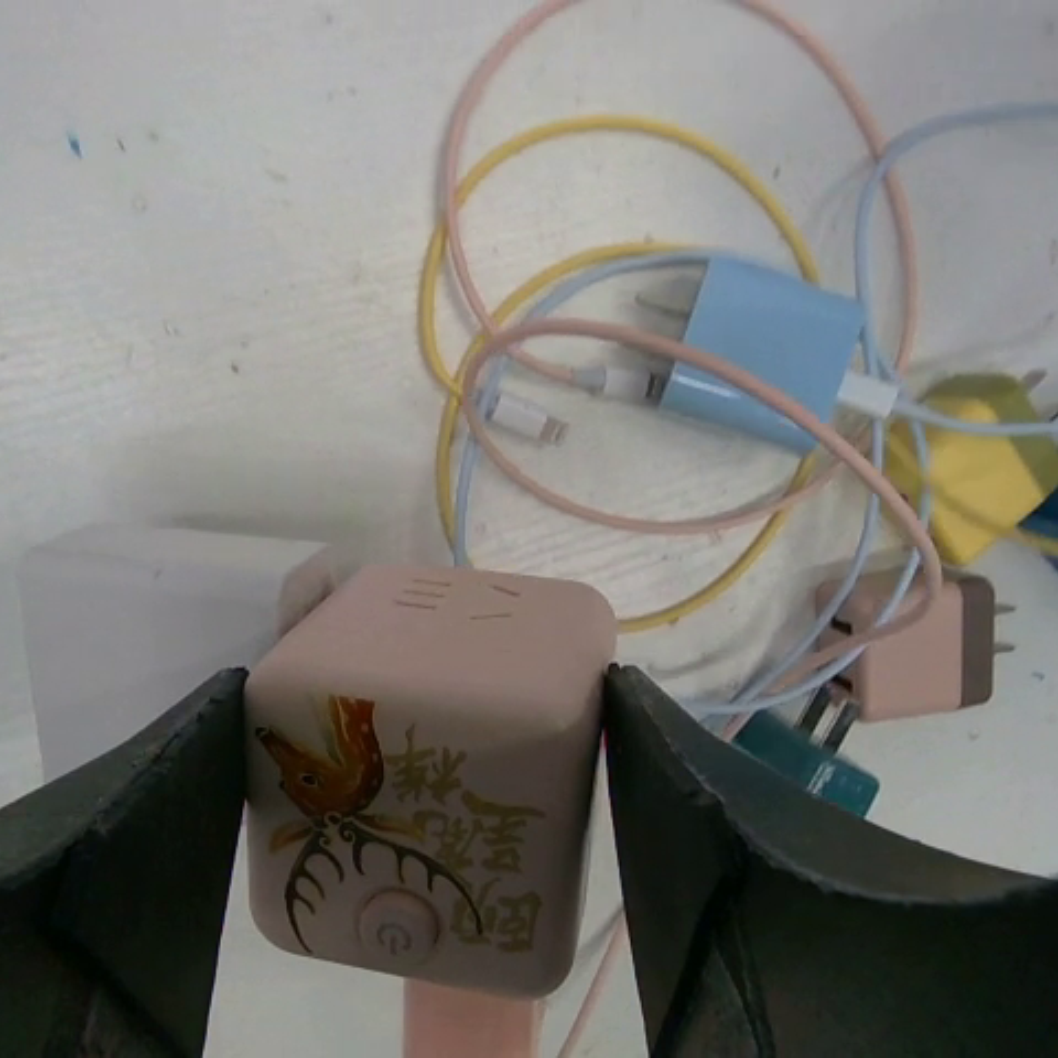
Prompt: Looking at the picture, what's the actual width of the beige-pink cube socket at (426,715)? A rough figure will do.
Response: 5 cm, roughly.

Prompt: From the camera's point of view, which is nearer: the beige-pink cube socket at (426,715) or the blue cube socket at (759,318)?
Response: That would be the beige-pink cube socket.

